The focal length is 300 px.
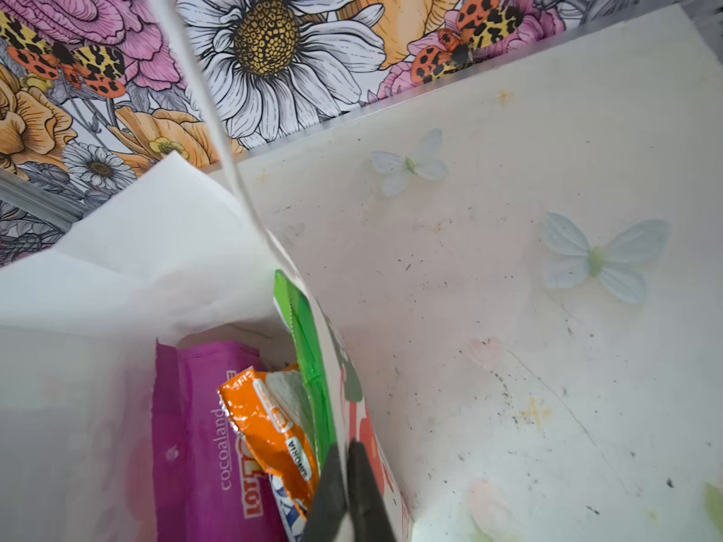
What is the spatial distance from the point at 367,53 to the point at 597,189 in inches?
13.73

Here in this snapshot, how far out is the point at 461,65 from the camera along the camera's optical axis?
48.6cm

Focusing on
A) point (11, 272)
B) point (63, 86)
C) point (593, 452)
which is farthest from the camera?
point (63, 86)

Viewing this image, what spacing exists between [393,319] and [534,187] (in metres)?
0.23

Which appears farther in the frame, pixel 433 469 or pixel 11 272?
pixel 433 469

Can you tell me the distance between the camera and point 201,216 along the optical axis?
111 millimetres

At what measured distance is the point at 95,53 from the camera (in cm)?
41.8

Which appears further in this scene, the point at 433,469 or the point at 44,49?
the point at 44,49

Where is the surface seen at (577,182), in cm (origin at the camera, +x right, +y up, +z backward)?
(24.9, 9.4, -36.9)

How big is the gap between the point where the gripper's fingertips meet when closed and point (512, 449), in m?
0.26

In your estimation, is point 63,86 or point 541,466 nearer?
point 541,466

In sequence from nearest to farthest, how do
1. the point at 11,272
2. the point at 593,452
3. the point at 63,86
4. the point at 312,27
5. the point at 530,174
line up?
the point at 11,272 < the point at 593,452 < the point at 530,174 < the point at 312,27 < the point at 63,86

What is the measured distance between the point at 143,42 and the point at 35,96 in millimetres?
220

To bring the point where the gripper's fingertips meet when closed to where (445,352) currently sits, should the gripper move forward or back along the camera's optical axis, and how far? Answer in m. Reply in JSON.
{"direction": "forward", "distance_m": 0.242}

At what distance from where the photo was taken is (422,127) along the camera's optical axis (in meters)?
0.47

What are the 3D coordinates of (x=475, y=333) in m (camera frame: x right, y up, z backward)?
(0.123, -0.065, -0.335)

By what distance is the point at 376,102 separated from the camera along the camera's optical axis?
0.52m

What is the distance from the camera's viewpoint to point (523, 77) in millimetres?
448

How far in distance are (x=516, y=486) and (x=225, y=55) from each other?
60.3 cm

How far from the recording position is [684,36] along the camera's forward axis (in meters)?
0.41

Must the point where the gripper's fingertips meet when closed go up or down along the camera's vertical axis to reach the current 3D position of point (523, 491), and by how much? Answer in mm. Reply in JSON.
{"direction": "down", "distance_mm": 131}

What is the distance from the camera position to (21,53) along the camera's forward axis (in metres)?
0.41

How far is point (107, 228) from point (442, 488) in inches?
12.82

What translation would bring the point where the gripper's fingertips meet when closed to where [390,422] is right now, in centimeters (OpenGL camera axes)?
(3.4, -9.8, -22.8)

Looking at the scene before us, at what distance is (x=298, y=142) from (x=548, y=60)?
0.39 metres

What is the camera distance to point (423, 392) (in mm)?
325

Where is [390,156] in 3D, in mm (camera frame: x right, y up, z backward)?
(41, 160, -466)
